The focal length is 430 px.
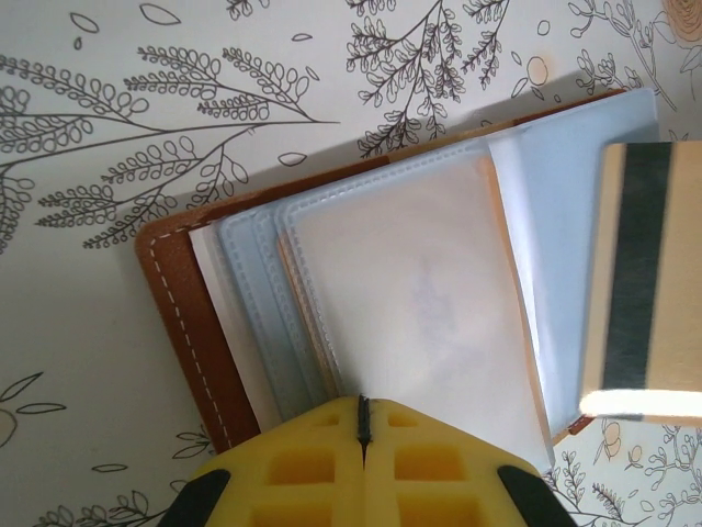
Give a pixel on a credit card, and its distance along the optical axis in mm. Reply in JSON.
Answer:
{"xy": [642, 275], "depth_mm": 124}

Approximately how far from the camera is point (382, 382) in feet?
0.32

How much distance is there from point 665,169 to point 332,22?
0.330 feet

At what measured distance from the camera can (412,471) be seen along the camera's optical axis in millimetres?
71

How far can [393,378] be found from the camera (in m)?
0.10

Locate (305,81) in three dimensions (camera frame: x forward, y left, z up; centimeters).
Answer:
(9.7, 1.1, 4.1)

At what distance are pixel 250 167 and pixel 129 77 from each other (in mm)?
28

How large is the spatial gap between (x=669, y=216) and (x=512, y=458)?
96mm

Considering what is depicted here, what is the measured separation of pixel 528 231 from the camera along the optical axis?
11.5 cm

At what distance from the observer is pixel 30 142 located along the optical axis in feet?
0.24

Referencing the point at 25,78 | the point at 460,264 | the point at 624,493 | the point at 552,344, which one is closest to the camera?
the point at 25,78

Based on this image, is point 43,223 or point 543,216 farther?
point 543,216

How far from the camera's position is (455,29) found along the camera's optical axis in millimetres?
116

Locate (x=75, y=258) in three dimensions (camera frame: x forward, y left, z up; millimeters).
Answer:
(78, 51, 1)

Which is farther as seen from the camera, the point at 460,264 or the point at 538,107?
the point at 538,107

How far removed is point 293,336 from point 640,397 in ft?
0.36

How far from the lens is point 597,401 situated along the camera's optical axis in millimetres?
131

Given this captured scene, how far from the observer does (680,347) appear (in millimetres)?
123
